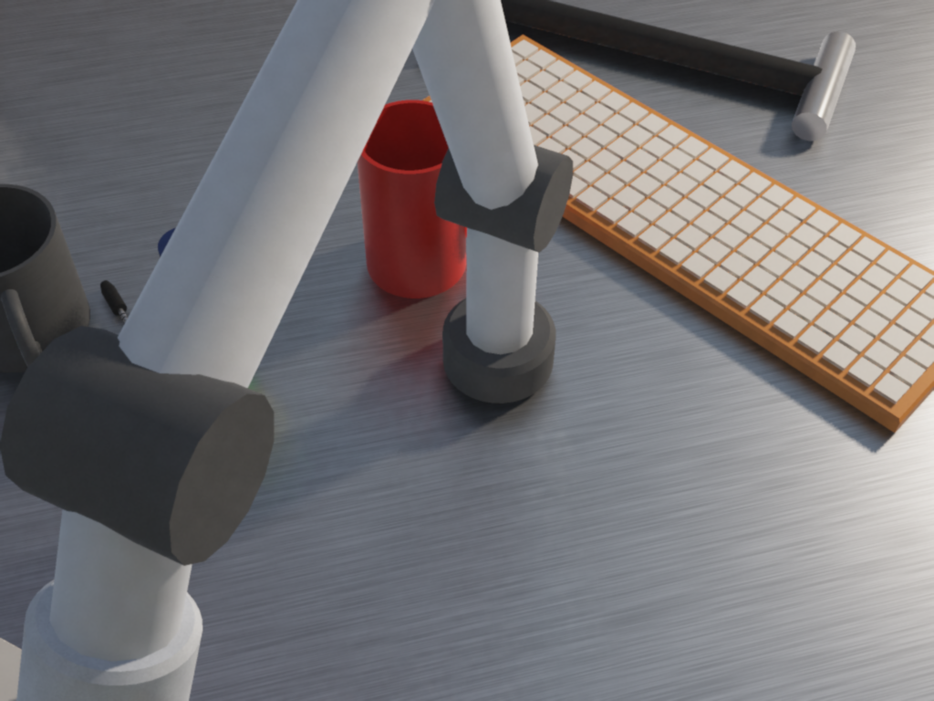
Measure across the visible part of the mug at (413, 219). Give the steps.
True size: about 13.3 cm
Edges: (403, 101), (421, 298)
Size in the image = sqrt((421 - 403)^2 + (298 - 101)^2) = 198 px
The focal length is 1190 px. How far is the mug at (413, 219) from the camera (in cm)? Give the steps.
Depth = focal length * true size / size in the image = 1190 * 13.3 / 198 = 79.9 cm
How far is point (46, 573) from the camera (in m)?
0.69
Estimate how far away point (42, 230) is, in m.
0.79
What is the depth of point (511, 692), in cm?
64.1
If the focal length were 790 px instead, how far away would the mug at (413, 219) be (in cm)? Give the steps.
Depth = focal length * true size / size in the image = 790 * 13.3 / 198 = 53.1 cm
